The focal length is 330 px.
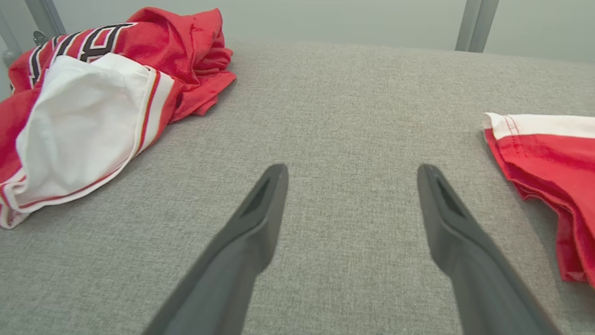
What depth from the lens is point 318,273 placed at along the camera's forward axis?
0.183 metres

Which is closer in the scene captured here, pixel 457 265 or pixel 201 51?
pixel 457 265

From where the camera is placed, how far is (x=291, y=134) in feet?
0.881

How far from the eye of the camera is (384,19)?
0.688m

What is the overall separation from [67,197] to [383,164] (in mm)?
214

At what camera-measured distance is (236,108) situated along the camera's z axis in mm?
306

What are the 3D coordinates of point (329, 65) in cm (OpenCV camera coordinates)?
(3.7, -11.6, 36.4)

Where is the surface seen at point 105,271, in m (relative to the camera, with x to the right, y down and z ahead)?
(-0.109, 0.059, 0.199)

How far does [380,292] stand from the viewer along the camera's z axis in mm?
172

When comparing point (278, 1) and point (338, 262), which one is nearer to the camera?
point (338, 262)

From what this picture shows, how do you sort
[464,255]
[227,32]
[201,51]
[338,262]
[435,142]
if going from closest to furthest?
[464,255] < [338,262] < [435,142] < [201,51] < [227,32]

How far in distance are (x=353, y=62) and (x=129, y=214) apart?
0.275 meters

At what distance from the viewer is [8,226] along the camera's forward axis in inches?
8.92

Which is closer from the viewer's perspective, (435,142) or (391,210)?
(391,210)

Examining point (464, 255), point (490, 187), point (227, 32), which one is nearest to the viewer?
point (464, 255)

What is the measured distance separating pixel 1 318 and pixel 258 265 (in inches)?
7.37

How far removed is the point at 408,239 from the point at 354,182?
0.055m

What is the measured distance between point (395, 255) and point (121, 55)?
26.8 cm

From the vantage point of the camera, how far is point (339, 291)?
0.175 metres

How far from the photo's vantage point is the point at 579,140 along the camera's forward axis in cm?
20.6

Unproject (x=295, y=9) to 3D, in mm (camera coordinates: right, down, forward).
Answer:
(-4, -355, 718)

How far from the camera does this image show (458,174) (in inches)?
8.71

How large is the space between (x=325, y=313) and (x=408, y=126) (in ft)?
0.548
